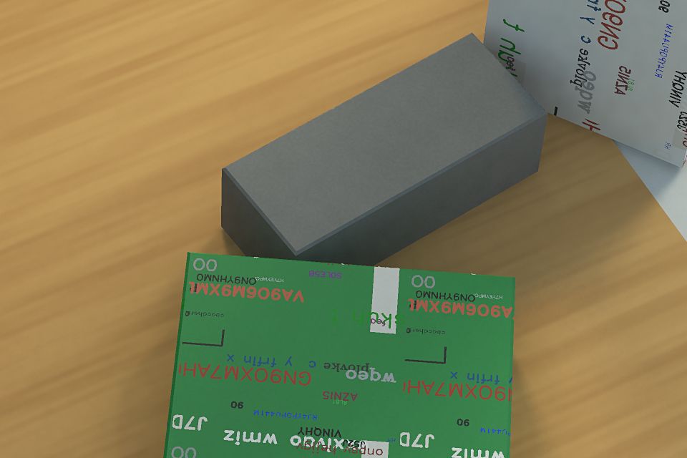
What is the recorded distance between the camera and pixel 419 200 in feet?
2.288

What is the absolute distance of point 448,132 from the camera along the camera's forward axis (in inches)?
27.60

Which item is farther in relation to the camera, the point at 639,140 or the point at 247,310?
the point at 639,140

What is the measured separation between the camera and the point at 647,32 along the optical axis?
2.283 ft

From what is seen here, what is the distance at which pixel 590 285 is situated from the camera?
708 mm

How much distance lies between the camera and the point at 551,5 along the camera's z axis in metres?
0.705

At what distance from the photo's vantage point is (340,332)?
66.4cm

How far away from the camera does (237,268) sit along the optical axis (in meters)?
0.674

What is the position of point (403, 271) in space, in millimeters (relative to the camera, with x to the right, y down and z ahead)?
(15, 11, 676)

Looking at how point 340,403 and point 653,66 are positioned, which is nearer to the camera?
point 340,403

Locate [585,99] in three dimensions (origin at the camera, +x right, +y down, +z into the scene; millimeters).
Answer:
(66, -35, 728)

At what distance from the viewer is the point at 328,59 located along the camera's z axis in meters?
0.748

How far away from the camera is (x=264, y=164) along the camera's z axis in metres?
0.693

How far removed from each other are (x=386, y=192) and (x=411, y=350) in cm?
4.8

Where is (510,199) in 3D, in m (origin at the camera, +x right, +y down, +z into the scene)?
(0.045, -0.008, 0.723)

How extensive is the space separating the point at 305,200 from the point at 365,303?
0.114ft

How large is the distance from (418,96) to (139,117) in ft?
0.262

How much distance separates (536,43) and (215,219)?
0.098 metres

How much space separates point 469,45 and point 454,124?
27 mm

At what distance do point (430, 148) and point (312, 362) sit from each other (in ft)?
0.239
